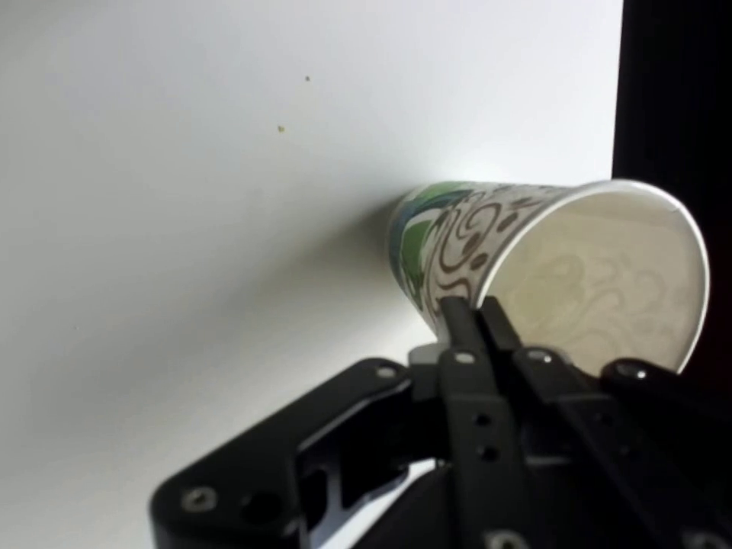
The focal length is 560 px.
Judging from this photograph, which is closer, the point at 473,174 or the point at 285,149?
the point at 285,149

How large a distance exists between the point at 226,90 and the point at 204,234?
57mm

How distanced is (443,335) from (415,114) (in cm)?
13.4

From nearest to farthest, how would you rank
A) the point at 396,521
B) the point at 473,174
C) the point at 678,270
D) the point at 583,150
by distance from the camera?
the point at 396,521, the point at 678,270, the point at 473,174, the point at 583,150

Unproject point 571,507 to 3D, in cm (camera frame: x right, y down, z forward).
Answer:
(3.2, 3.6, 8.6)

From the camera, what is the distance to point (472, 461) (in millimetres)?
87

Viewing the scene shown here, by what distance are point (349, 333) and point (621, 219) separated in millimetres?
137

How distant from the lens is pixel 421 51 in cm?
24.3

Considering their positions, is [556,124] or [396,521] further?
[556,124]

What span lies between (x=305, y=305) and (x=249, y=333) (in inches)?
1.11

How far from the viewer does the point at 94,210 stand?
0.21 metres

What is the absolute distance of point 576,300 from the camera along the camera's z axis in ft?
0.68

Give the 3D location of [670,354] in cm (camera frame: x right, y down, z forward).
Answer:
(10.3, 2.7, 18.9)

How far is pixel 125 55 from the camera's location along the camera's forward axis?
0.649 feet

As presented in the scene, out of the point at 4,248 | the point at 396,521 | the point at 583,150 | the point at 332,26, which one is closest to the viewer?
the point at 396,521

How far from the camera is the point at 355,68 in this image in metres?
0.23

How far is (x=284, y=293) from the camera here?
0.25 m

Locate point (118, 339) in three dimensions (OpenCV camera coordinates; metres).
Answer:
(-0.101, 0.027, 0.228)

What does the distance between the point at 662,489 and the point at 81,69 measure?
0.21m

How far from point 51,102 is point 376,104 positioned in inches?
4.87

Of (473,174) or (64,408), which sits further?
(473,174)

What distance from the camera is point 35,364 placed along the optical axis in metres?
0.22

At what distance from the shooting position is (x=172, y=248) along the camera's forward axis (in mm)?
226
